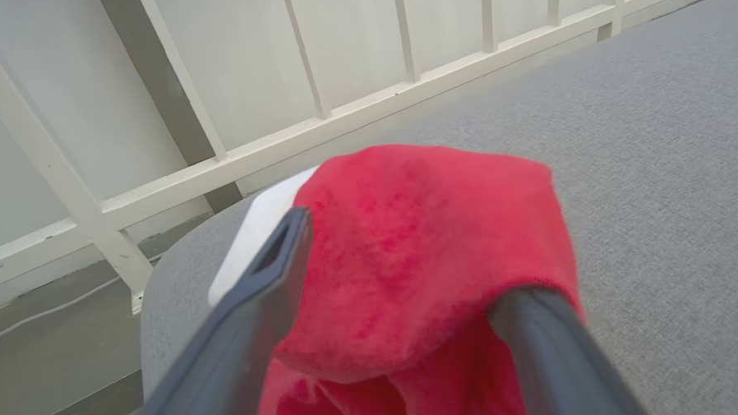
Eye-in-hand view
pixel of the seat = (714, 181)
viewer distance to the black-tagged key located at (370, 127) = Black-tagged key not visible.
